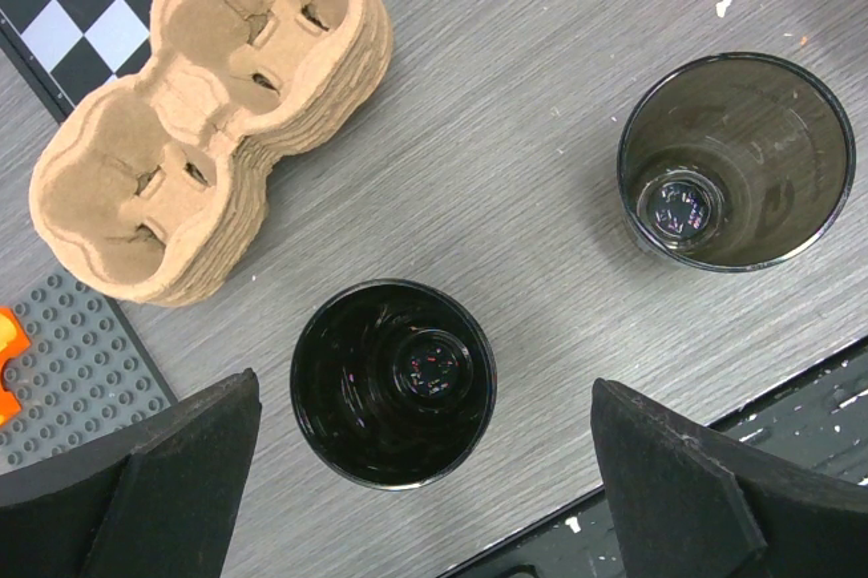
the black cup at (392,358) left or right of hand ... Left
the black cup at (392,358) observed depth ... 329 millimetres
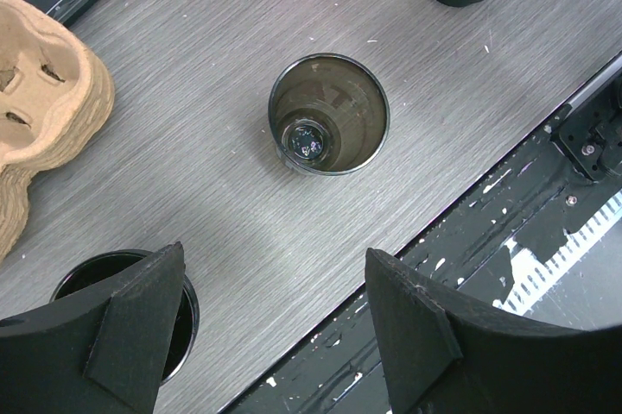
the brown pulp cup tray at (14,88) left or right of hand ... Left
the brown pulp cup tray at (14,88) observed depth ... 286 millimetres
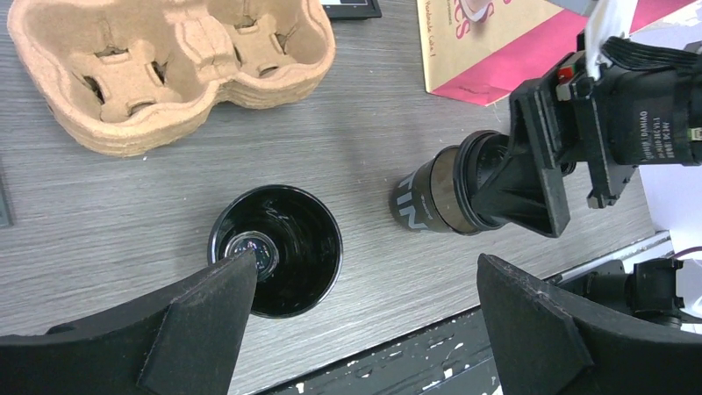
the brown pulp tray at (135,63) left or right of hand ... Left
the brown pulp tray at (135,63) observed depth ... 286 millimetres
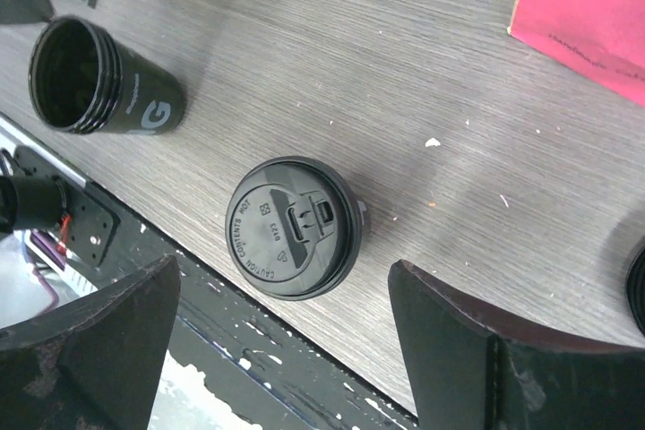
the paper bag at (607,38) left or right of hand ... Right
the black round lid at (294,214) observed depth ... 225 millimetres
